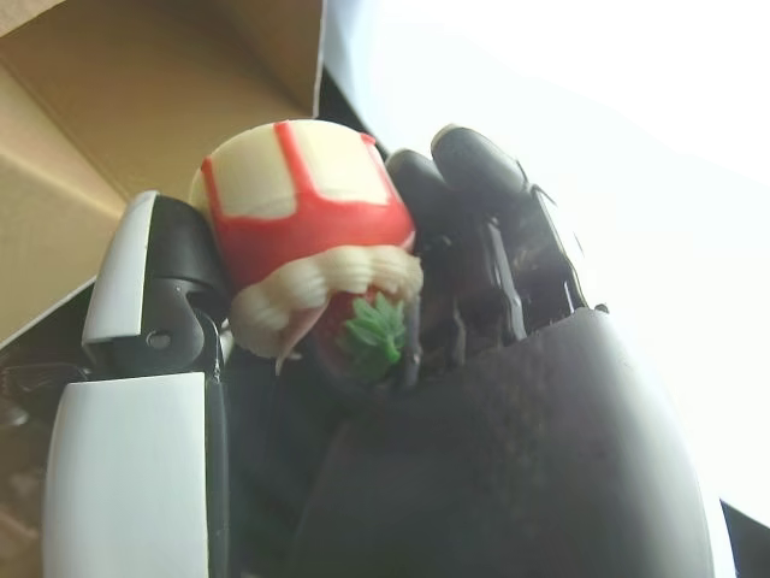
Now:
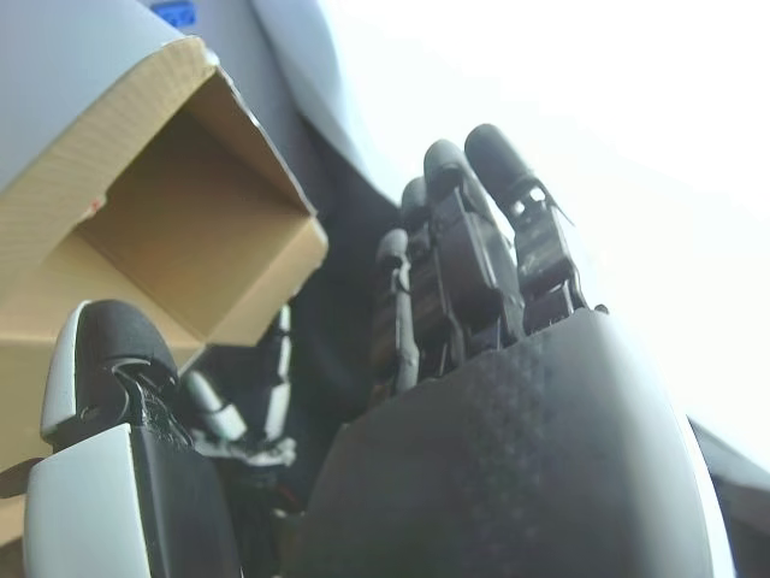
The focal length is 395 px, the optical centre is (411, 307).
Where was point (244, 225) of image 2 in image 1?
[226, 99]
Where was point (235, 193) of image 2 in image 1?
[220, 57]
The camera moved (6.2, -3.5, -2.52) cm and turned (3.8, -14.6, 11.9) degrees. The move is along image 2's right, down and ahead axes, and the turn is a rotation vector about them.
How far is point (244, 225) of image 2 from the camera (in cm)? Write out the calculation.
In image 1: (226, 99)
Lens distortion: small
Corrected for the turn = (226, 99) rotated by (-3.8, 14.6, -11.9) degrees = (310, 175)
Disparity in x = 310 - 244 = 66 px
Pixels from centre = 310 - 411 = -101 px
Depth = (focal length · move right - pixels from centre · move ahead) / disparity = (395 · 6.2 - (-101) · (-2.52)) / 66 = (2449 - 254.52) / 66 = 2194.48 / 66 = 33.2 cm
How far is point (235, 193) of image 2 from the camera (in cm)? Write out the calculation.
In image 1: (220, 57)
Lens distortion: small
Corrected for the turn = (220, 57) rotated by (-3.8, 14.6, -11.9) degrees = (299, 142)
Disparity in x = 299 - 235 = 64 px
Pixels from centre = 299 - 411 = -112 px
Depth = (focal length · move right - pixels from centre · move ahead) / disparity = (395 · 6.2 - (-112) · (-2.52)) / 64 = (2449 - 282.24) / 64 = 2166.76 / 64 = 33.9 cm
